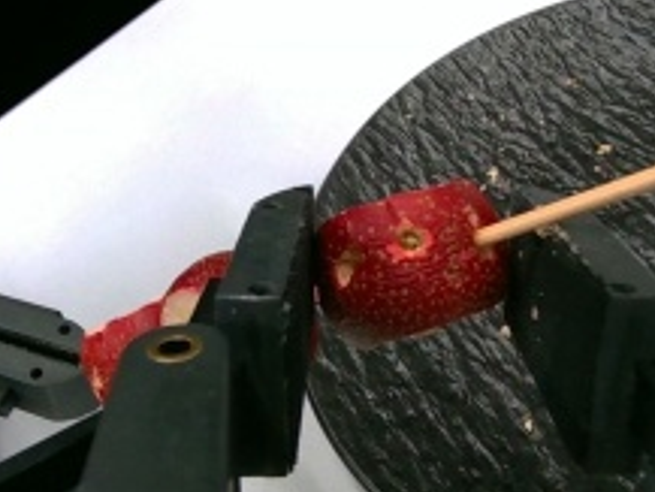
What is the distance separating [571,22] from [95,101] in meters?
0.32

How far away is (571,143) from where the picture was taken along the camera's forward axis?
219mm

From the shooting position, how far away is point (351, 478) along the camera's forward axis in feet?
0.65

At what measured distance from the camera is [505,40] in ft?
0.82

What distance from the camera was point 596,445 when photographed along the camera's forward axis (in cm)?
7.6

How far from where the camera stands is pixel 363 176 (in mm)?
243

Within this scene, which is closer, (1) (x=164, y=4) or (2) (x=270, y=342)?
(2) (x=270, y=342)

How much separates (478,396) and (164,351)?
0.413ft

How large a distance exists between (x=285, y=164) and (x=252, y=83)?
8.2 centimetres

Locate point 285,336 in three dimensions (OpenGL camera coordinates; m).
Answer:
(-0.005, -0.010, -0.076)

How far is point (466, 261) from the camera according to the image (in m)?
0.09

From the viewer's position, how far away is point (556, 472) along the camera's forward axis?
158mm

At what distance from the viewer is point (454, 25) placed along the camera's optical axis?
0.31 meters

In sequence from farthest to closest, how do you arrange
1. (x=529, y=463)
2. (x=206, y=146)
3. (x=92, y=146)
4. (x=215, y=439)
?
(x=92, y=146)
(x=206, y=146)
(x=529, y=463)
(x=215, y=439)

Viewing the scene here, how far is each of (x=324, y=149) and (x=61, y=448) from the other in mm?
241

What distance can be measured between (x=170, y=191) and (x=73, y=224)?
61mm

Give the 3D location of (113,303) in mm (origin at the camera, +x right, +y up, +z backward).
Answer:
(-95, -25, -301)

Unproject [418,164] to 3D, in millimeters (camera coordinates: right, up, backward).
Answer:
(34, 30, -240)

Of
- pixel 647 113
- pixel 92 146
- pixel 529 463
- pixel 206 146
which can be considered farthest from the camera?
pixel 92 146

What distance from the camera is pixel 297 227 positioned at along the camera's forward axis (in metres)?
0.09

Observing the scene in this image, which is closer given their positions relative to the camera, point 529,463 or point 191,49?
point 529,463

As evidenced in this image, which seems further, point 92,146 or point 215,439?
point 92,146

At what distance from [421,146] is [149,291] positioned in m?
0.14
